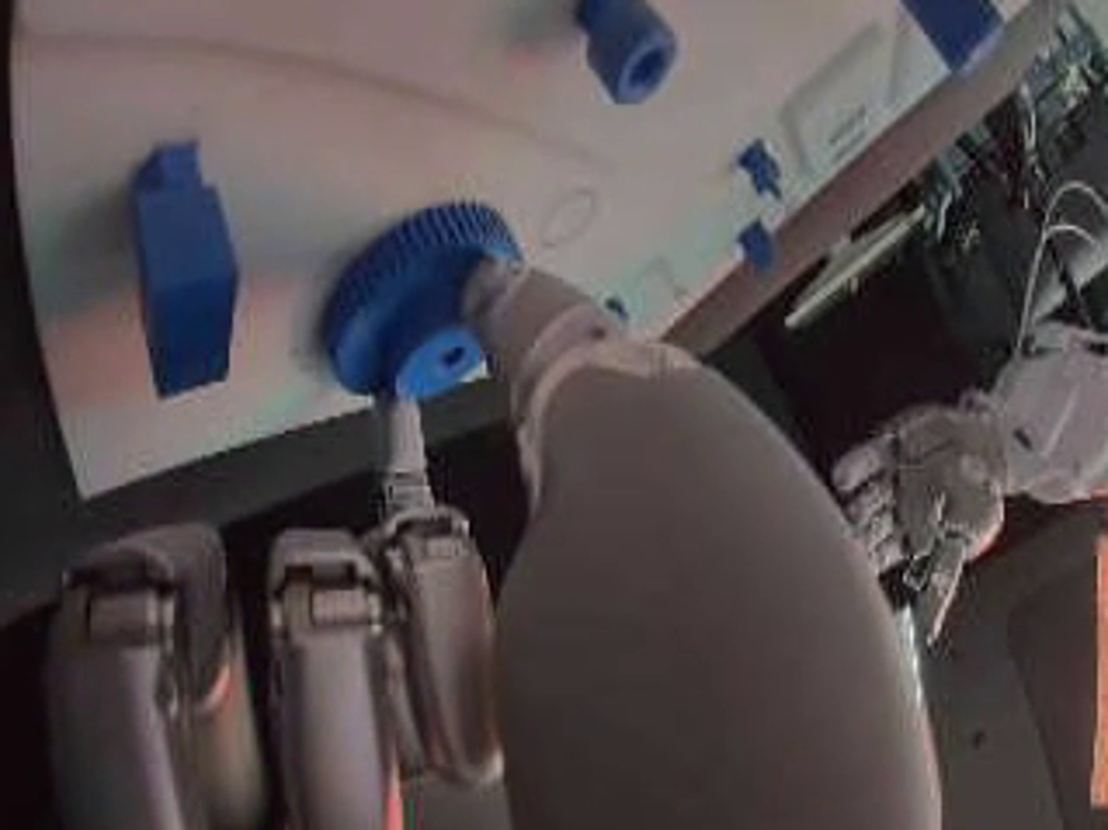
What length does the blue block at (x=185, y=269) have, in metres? 0.03 m end to end.
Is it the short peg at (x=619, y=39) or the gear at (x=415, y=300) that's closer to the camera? The short peg is nearer the lens.
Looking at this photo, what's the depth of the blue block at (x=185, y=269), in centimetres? The blue block at (x=185, y=269) sits about 5 cm away.
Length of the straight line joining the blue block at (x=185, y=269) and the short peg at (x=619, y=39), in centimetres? Somewhere around 7 cm.
